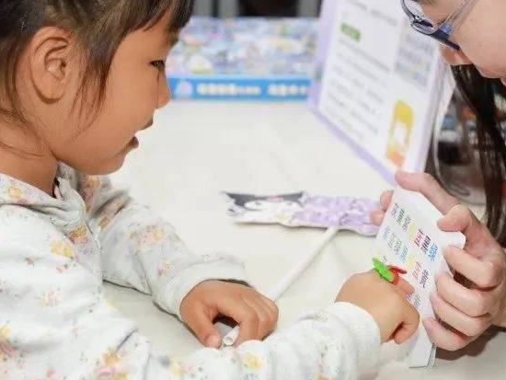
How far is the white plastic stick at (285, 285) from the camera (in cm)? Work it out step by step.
Edge pixels: (338, 228), (223, 346)
Real size: about 18.6 cm
Size in pixels = sqrt((338 - 223)^2 + (346 - 228)^2) = 165 px
Focal length: about 940 px
Distance = focal length * real size / size in pixels = 940 * 18.6 / 165 = 106.0 cm
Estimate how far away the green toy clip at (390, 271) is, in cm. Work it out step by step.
Edge pixels: (372, 259), (405, 274)
Real size: about 3.5 cm
Size in pixels = sqrt((405 - 372)^2 + (274 - 259)^2) = 36 px
Distance = focal length * real size / size in pixels = 940 * 3.5 / 36 = 91.4 cm
